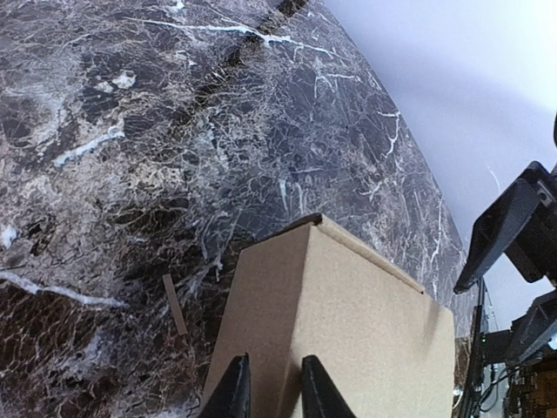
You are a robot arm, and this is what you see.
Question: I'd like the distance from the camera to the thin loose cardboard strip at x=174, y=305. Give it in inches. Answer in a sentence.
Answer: The thin loose cardboard strip at x=174, y=305 appears at a camera distance of 5.2 inches.

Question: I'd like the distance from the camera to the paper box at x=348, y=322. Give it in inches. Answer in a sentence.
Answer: The paper box at x=348, y=322 appears at a camera distance of 4.6 inches.

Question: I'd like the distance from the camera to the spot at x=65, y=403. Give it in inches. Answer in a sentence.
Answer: The spot at x=65, y=403 appears at a camera distance of 3.3 inches.

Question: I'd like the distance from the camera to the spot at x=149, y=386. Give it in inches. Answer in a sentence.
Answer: The spot at x=149, y=386 appears at a camera distance of 4.4 inches.

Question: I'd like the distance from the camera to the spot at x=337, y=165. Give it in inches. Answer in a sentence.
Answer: The spot at x=337, y=165 appears at a camera distance of 10.6 inches.

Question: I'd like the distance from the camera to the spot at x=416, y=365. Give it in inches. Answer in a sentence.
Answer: The spot at x=416, y=365 appears at a camera distance of 5.4 inches.

